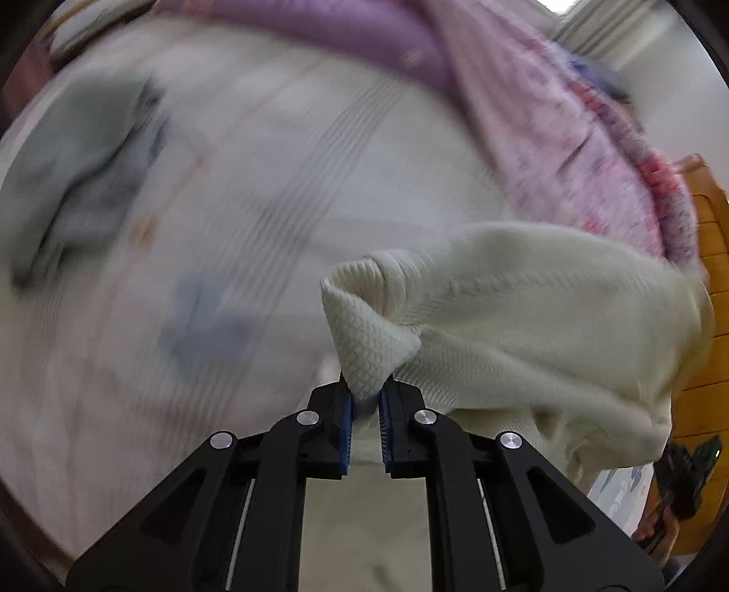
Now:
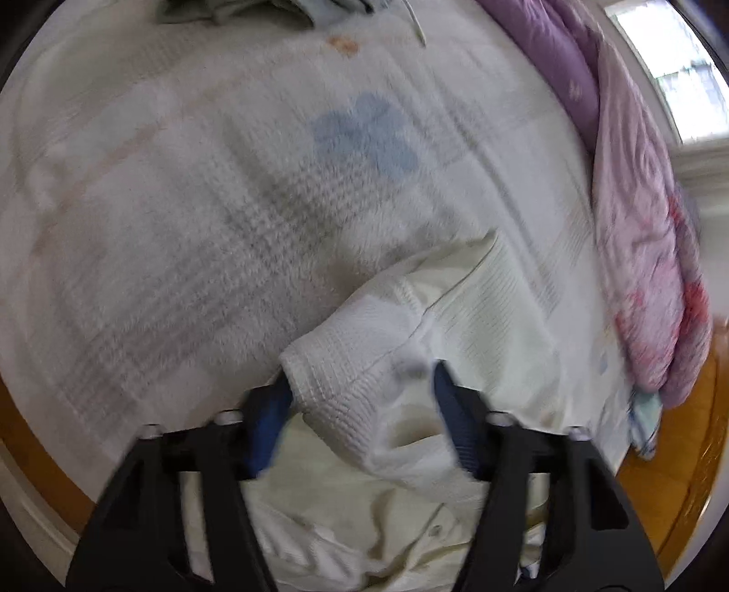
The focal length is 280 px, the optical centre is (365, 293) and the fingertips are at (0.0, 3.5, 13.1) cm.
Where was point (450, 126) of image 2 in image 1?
[268, 246]
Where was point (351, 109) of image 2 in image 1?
[173, 317]
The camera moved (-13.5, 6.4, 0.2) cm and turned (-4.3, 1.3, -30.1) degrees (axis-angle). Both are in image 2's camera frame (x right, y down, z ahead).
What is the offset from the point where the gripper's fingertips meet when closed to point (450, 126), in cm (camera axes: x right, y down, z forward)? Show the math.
Same point in image 1: (268, 246)
Lens distortion: too large to triangulate
Depth by eye ≈ 22.5 cm
Right of the camera ≈ 8.1 cm
Down from the camera ≈ -16.0 cm
From the fingertips = (right, down, depth) − fingertips = (8.1, -16.0, 22.5) − (0.0, 3.5, 13.1) = (8.1, -19.5, 9.4) cm
Is that point where the fingertips would close? no
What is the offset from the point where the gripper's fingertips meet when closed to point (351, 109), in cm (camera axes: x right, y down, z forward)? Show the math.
Same point in image 1: (173, 317)
Lens distortion: too large to triangulate
Depth by eye ≈ 18.5 cm
Right of the camera ≈ -1.1 cm
Down from the camera ≈ -14.4 cm
From the fingertips = (right, down, depth) − fingertips = (-1.1, -14.4, 18.5) − (0.0, 3.5, 13.1) = (-1.1, -17.9, 5.4) cm
Is that point where the fingertips would close? no
